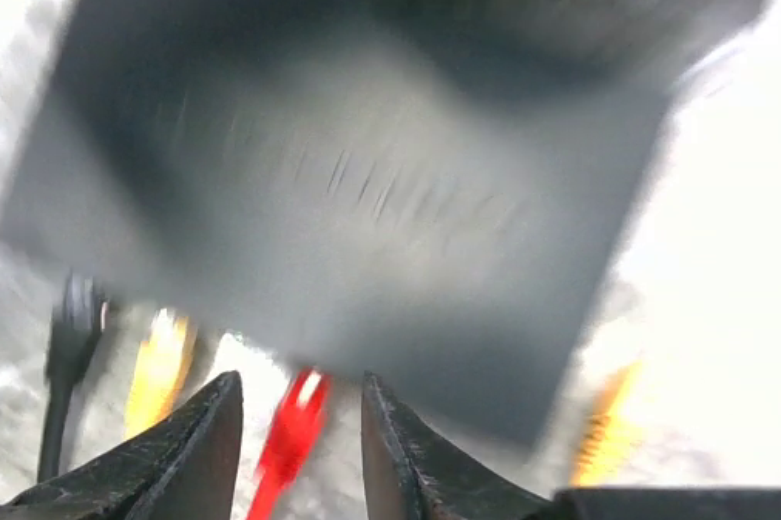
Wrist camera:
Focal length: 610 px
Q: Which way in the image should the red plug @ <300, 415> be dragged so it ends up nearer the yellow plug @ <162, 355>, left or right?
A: Left
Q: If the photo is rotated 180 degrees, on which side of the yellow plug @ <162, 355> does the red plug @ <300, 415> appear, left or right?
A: Left
